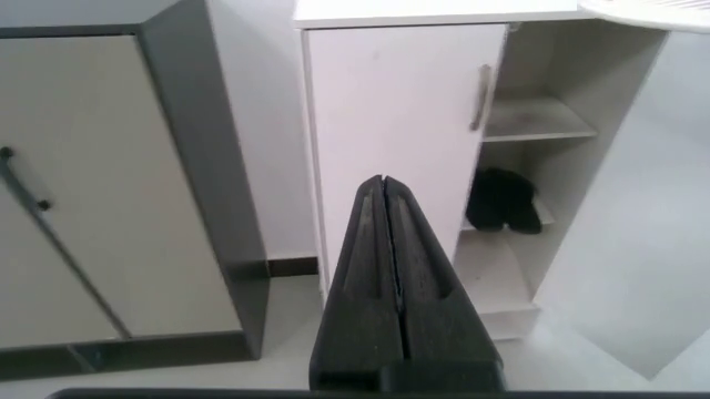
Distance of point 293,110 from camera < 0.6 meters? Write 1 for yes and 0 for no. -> 0
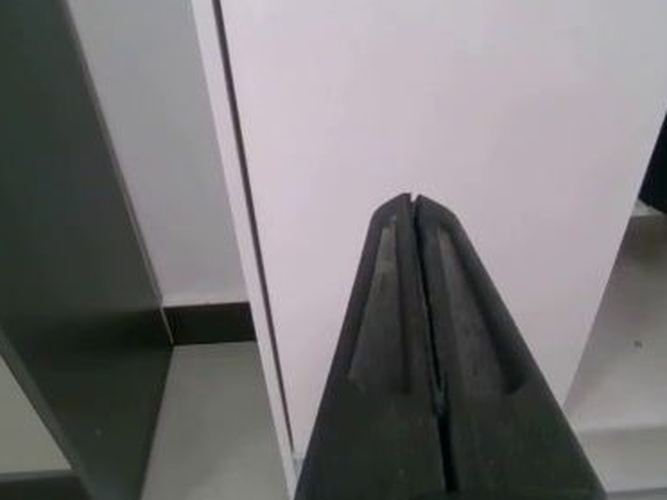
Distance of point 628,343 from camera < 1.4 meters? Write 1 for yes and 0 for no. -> 1
